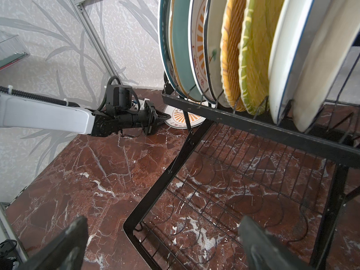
<question>State the distance between the gripper fingertips and the dish rack seen at 232,117. A rough figure will do.</question>
<answer>~14 centimetres</answer>
